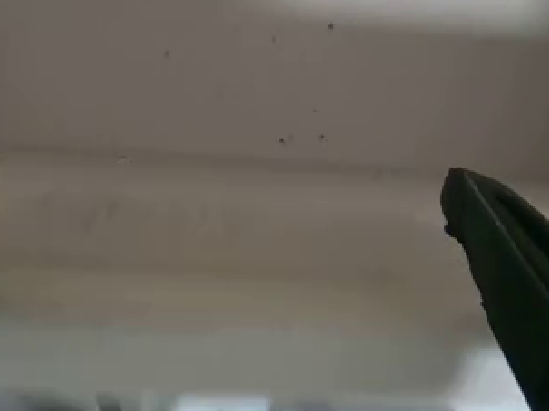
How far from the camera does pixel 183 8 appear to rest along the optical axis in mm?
266

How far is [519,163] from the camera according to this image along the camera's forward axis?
30.6 cm

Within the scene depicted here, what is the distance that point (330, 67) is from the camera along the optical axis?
0.933 ft

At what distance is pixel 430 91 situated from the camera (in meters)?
0.295

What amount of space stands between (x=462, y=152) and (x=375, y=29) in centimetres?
7.2

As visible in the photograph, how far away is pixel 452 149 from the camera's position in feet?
0.985

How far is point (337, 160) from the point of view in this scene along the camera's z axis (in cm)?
29.1

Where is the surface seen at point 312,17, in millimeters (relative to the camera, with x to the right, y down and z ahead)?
(16, -87, 279)

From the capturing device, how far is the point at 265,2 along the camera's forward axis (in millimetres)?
273

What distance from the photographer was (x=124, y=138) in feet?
0.884

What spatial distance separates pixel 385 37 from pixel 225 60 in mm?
75

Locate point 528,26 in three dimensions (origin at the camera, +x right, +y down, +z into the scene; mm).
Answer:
(116, -84, 297)

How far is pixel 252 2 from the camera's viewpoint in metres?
0.272

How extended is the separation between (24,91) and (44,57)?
0.72 inches

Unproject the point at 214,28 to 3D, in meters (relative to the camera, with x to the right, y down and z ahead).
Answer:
(-0.028, -0.081, 0.271)

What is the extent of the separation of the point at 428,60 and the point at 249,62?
3.33 inches

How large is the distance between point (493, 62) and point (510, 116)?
2.7 centimetres
